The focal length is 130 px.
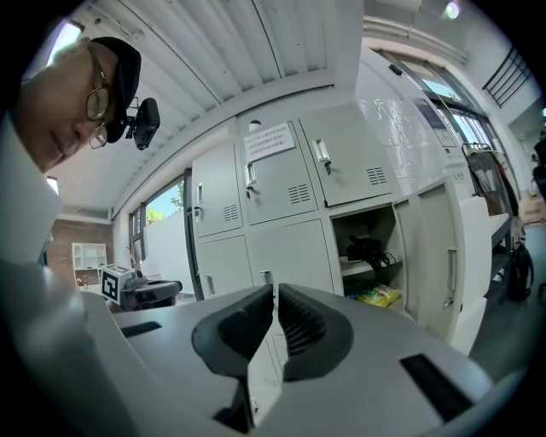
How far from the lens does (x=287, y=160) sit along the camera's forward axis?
1.620 ft

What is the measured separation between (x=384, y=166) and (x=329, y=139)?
9.39 inches

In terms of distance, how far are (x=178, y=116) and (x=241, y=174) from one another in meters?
1.611

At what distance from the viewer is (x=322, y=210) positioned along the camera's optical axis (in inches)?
17.26

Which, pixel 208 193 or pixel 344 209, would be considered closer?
pixel 344 209

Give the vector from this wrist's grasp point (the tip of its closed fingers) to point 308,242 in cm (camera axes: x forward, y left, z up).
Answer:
(33.2, -12.6, -3.2)

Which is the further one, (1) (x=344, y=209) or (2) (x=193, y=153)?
(2) (x=193, y=153)

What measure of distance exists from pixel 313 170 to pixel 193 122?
183.2 centimetres

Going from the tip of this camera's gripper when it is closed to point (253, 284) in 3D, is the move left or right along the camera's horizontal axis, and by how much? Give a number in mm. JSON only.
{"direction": "left", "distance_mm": 75}

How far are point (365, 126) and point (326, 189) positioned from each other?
0.354 meters

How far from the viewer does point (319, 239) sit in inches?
16.93

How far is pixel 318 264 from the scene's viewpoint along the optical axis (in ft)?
1.381

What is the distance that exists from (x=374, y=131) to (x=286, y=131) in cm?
38.7

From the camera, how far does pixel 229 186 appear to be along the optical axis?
0.559m

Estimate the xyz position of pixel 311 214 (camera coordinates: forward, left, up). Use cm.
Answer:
(44.7, -13.3, 1.4)

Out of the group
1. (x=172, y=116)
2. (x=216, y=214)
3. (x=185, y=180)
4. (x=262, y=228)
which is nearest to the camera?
(x=262, y=228)

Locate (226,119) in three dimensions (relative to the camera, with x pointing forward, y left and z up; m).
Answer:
(1.208, 0.546, 1.137)

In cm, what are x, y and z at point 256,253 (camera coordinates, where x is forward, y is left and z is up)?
(48.7, 7.0, -13.7)

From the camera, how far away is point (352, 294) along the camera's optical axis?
525 mm

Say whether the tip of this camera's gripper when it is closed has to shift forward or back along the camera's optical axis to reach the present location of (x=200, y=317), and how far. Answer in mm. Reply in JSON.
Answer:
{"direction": "back", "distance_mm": 56}

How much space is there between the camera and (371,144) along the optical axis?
40.1 cm

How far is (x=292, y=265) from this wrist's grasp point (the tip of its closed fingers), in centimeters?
36.4

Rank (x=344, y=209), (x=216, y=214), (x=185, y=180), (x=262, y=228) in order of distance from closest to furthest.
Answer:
(x=344, y=209) < (x=262, y=228) < (x=216, y=214) < (x=185, y=180)

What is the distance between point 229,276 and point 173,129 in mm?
2019

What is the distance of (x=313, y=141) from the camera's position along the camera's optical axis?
465 millimetres

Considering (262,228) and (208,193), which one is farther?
(208,193)

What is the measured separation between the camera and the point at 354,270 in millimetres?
432
